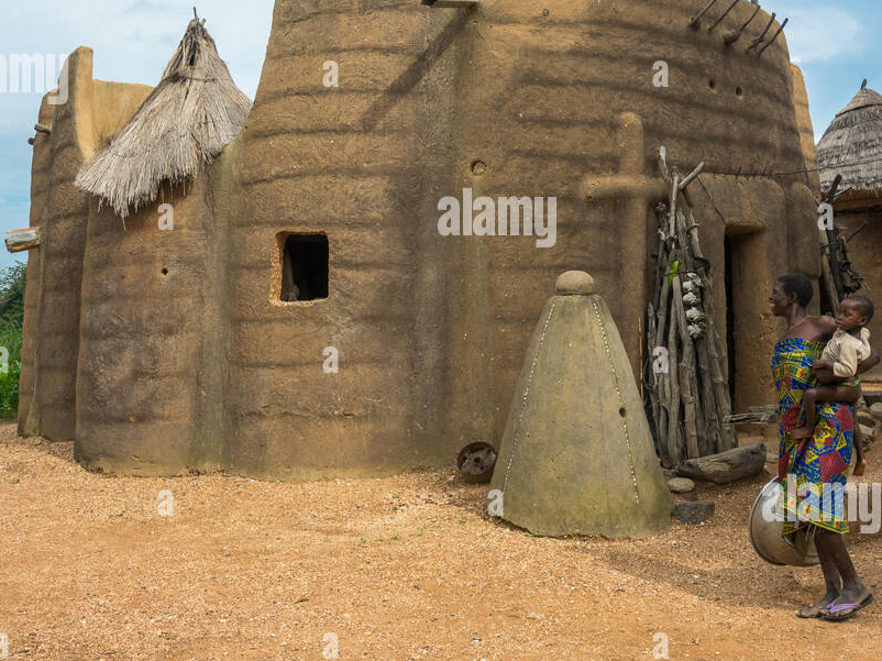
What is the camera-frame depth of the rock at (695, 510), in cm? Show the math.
Edge pixels: (671, 511), (714, 511)
Actual size across the view: about 30.6 cm
Size in the image = 714 - 671 = 43 px
Focal length: about 900 px
Distance from the camera = focal length * actual size / size in the image = 900 * 30.6 / 43 = 640.5 cm
